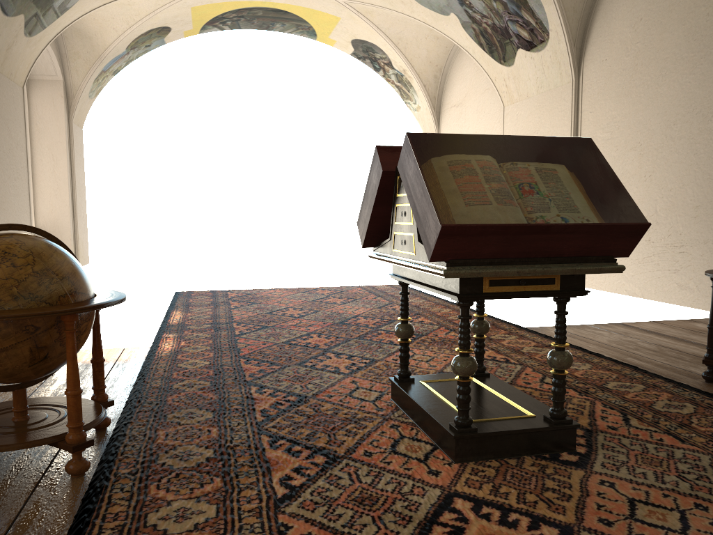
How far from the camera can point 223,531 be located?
286cm

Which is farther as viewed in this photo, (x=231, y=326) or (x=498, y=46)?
(x=498, y=46)

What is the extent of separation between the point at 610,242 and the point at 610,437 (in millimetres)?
1374

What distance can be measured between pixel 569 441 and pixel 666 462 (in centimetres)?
54

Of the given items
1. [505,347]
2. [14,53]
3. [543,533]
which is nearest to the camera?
[543,533]

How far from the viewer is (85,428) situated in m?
3.69

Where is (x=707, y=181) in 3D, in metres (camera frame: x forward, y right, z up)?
(9.40, 5.34, 1.50)

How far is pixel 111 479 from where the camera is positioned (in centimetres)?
344

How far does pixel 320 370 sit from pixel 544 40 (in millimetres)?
10060

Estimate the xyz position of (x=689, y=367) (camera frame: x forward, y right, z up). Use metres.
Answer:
(5.98, 3.23, -0.85)

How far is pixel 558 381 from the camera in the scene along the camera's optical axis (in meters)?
3.79

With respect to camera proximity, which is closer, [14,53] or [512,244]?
[512,244]

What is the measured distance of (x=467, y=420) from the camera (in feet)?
12.0

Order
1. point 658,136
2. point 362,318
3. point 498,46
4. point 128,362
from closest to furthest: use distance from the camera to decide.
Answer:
point 128,362, point 362,318, point 658,136, point 498,46

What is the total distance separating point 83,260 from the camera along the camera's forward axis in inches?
739

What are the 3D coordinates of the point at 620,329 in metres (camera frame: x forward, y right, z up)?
(7.95, 3.40, -0.64)

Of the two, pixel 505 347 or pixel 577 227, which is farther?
pixel 505 347

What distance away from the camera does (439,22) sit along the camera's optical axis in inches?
610

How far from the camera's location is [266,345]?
698cm

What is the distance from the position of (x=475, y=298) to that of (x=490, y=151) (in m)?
0.89

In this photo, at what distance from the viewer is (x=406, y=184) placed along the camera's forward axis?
3.69 m

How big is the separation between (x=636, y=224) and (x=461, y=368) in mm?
1261

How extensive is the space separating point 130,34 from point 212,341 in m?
13.1
